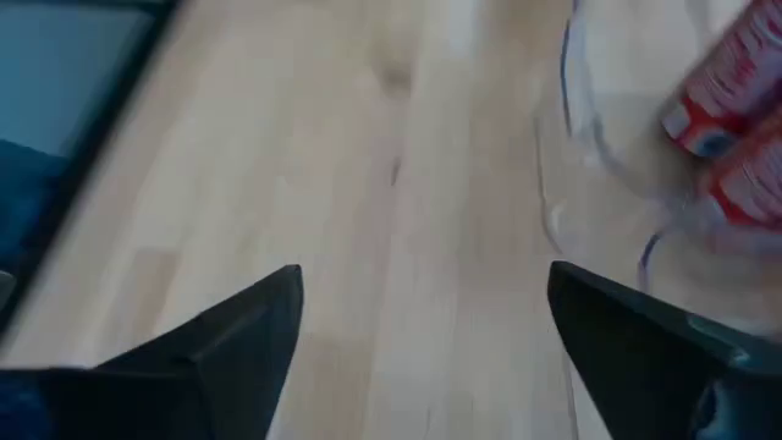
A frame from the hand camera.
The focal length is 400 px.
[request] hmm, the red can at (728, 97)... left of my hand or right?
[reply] Right.
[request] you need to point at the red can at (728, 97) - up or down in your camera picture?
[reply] Up.
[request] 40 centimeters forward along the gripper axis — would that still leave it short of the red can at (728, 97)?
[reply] No.
